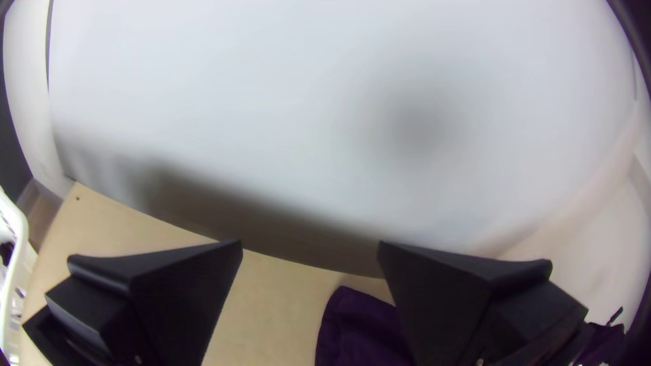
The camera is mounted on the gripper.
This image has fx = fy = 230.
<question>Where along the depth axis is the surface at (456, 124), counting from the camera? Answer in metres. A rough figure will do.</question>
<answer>About 0.37m.</answer>
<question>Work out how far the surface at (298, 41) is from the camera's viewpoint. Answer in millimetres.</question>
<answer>About 292mm.</answer>
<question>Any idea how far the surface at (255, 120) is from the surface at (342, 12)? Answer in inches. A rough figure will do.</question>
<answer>About 9in.</answer>
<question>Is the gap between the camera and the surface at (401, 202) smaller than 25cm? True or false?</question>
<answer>False.</answer>
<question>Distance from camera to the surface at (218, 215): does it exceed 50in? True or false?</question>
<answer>False.</answer>
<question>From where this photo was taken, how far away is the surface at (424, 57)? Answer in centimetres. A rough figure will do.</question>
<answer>About 29cm.</answer>
